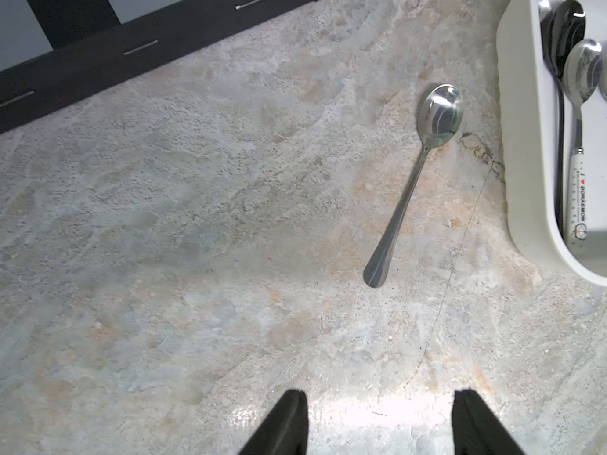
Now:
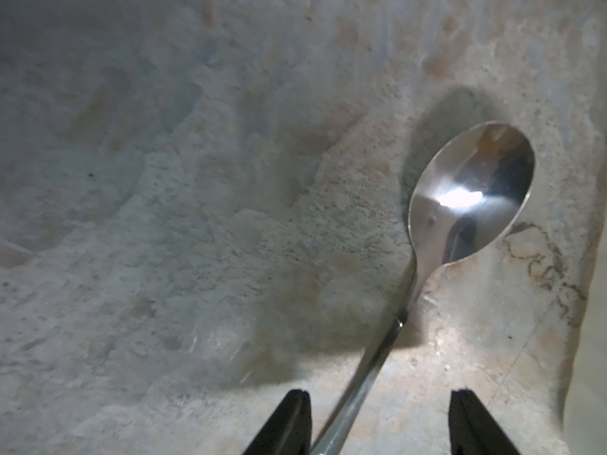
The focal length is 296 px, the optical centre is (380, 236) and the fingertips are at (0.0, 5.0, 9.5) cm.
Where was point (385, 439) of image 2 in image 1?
[418, 238]
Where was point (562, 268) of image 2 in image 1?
[490, 153]
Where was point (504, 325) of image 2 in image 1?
[468, 180]
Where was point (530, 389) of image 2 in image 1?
[489, 217]
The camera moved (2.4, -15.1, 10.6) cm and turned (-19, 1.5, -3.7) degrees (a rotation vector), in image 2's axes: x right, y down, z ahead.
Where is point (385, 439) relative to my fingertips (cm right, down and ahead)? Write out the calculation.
Match in image 1: (418, 238)
Lens distortion: small
With the camera's turn undone = (418, 238) rotated by (19, -1.5, 3.7) degrees = (415, 139)
Disparity in y = 139 − 439 = -300 px
Pixels from centre = 139 − 236 = -97 px
Depth = (focal length × move down − pixels from centre × move ahead) ÷ disparity = (296 × (-15.1) − (-97) × 10.6) ÷ (-300) = (-4469.6 − (-1028.2)) ÷ (-300) = -3441.4 ÷ (-300) = 11.5 cm
Right of the camera ≈ 0.2 cm
Down from the camera ≈ 7.4 cm
Offset = (right, down, depth) − fingertips = (0.2, 7.4, 11.5) − (0.0, 5.0, 9.5) = (0.2, 2.4, 2.0) cm
Between the fingers? no
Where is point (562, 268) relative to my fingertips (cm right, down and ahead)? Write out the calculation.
Match in image 1: (490, 153)
Lens distortion: small
With the camera's turn undone = (490, 153) rotated by (19, -1.5, 3.7) degrees = (508, 42)
Disparity in y = 42 − 268 = -226 px
Pixels from centre = 42 − 236 = -194 px
Depth = (focal length × move down − pixels from centre × move ahead) ÷ disparity = (296 × (-15.1) − (-194) × 10.6) ÷ (-226) = (-4469.6 − (-2056.4)) ÷ (-226) = -2413.2 ÷ (-226) = 10.7 cm
Right of the camera = (x − centre x) × depth ÷ focal length = (562 − 380) × 10.7 ÷ 296 = 6.6 cm
Down from the camera = (y − centre y) × depth ÷ focal length = (268 − 236) × 10.7 ÷ 296 = 1.2 cm
Offset = (right, down, depth) − fingertips = (6.6, 1.2, 10.7) − (0.0, 5.0, 9.5) = (6.6, -3.8, 1.2) cm
Between the fingers? no
